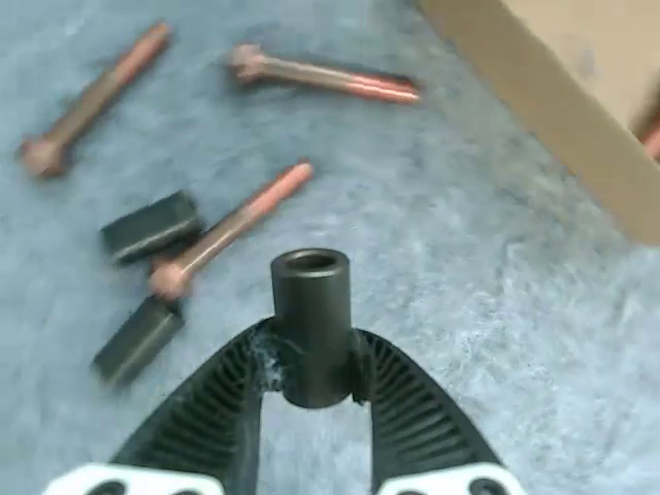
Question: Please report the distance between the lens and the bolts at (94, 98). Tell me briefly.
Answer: The camera is 177 millimeters from the bolts at (94, 98).

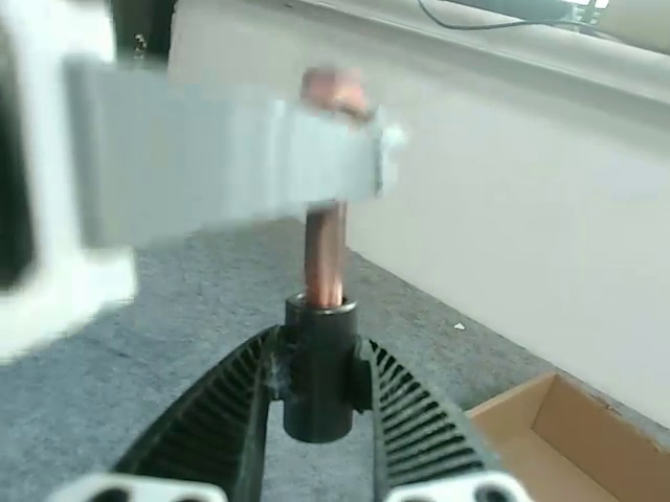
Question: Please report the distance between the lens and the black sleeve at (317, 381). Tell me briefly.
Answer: The camera is 113 millimeters from the black sleeve at (317, 381).

